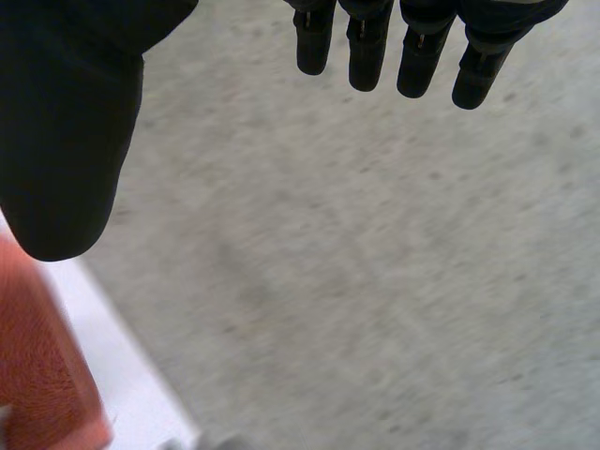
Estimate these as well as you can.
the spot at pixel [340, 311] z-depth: 19.0 inches.
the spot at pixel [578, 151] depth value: 20.0 inches.
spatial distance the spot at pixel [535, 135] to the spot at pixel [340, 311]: 14.2 inches.
